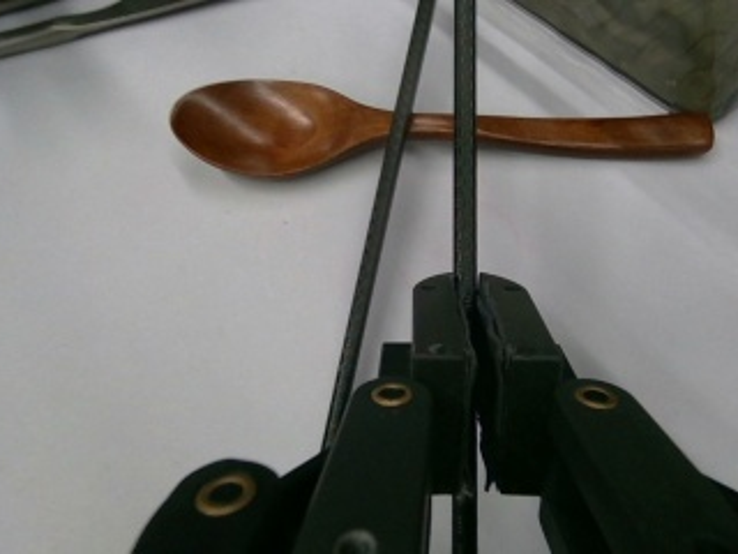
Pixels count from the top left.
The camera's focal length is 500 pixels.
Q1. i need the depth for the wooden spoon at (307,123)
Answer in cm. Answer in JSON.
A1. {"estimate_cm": 17.6}

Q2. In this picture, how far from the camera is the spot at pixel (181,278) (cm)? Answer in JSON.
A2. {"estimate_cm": 17.3}

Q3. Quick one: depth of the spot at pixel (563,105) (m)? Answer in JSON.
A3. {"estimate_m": 0.174}

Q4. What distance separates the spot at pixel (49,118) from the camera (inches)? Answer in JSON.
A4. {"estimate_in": 8.8}

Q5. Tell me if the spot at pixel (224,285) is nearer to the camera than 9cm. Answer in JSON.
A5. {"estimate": false}

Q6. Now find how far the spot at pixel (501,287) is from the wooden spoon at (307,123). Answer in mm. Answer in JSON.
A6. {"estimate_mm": 111}

